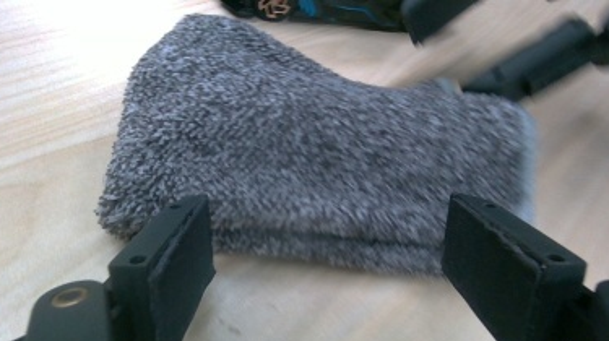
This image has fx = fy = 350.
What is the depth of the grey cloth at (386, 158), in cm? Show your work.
Real span: about 13.3 cm
Opposite edges: (122, 120), (532, 179)
Apparent span = sqrt((532 - 122)^2 + (179 - 120)^2) = 414 px
Depth = focal length * real span / apparent span = 350 * 13.3 / 414 = 11.2 cm
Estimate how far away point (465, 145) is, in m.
0.11
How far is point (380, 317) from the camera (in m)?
0.13
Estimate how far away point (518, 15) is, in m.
0.27
